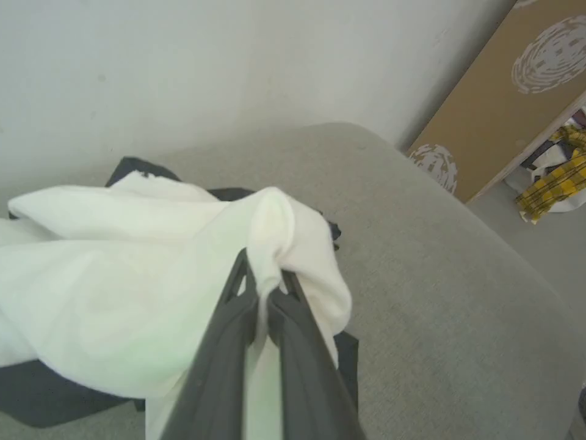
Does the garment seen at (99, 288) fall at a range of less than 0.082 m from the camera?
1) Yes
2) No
2

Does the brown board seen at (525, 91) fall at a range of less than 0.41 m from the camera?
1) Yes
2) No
2

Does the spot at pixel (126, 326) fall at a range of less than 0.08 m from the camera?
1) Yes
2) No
2

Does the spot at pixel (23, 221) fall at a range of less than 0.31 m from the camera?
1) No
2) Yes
2

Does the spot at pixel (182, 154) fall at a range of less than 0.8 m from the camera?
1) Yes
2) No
1

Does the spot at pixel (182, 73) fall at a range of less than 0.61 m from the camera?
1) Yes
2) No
1

